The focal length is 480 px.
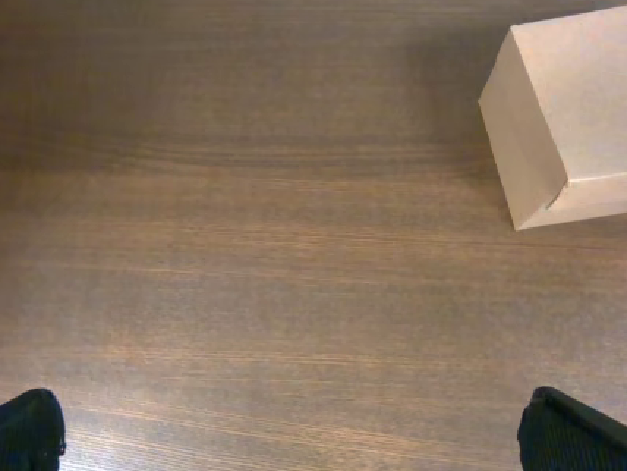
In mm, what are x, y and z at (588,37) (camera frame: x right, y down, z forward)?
(200, -144, 352)

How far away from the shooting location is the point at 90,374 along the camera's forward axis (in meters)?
0.411

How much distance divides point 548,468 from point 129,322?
397 millimetres

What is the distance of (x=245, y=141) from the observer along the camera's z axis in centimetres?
46.9

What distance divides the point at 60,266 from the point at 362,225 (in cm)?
28.8

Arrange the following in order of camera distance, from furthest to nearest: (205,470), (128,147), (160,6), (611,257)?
(160,6)
(128,147)
(611,257)
(205,470)

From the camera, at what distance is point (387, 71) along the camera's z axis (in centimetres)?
48.0

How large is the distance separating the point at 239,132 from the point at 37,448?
16.31 inches

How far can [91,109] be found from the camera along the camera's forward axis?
1.634 feet

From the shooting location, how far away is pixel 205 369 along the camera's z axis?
0.404m

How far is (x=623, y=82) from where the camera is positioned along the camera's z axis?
337 millimetres

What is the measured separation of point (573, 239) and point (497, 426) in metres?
0.170

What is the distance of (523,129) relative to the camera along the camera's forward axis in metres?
0.370

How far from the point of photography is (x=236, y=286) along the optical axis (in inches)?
16.69

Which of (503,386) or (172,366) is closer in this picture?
(503,386)

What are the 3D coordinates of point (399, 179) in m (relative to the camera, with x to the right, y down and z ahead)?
(0.079, -0.051, 0.443)

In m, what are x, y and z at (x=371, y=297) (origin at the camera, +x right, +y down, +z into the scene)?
(0.049, 0.053, 0.411)

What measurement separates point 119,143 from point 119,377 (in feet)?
0.763

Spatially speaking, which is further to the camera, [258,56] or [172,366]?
[258,56]

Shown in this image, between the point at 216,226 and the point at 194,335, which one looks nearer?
the point at 194,335

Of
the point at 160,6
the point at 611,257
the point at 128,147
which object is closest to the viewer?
the point at 611,257

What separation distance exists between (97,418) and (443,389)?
0.958 ft

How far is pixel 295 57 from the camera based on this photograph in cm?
49.5
